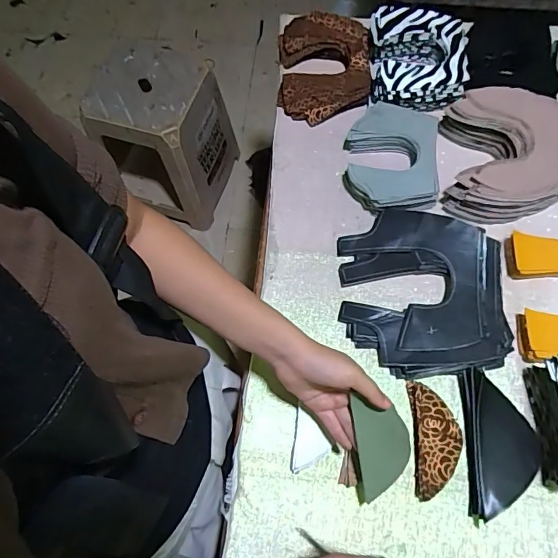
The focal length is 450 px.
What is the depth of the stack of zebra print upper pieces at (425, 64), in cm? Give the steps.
Edges: (419, 7), (419, 111)
Real size ≈ 15.7 cm
Size in the image = 111 − 7 = 104 px
Depth = focal length × real size / size in the image = 450 × 15.7 / 104 = 67.9 cm
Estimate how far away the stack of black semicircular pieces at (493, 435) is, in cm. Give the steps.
Edges: (474, 367), (487, 521)
Real size ≈ 16.7 cm
Size in the image = √((487 − 474)² + (521 − 367)²) = 155 px
Depth = focal length × real size / size in the image = 450 × 16.7 / 155 = 48.5 cm
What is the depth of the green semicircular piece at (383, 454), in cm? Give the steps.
Edges: (356, 392), (362, 503)
Real size ≈ 11.1 cm
Size in the image = √((362 − 356)² + (503 − 392)²) = 111 px
Depth = focal length × real size / size in the image = 450 × 11.1 / 111 = 45.0 cm
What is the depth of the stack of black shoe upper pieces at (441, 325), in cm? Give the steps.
Edges: (338, 320), (507, 321)
Real size ≈ 20.8 cm
Size in the image = √((507 − 338)² + (321 − 320)²) = 169 px
Depth = focal length × real size / size in the image = 450 × 20.8 / 169 = 55.4 cm
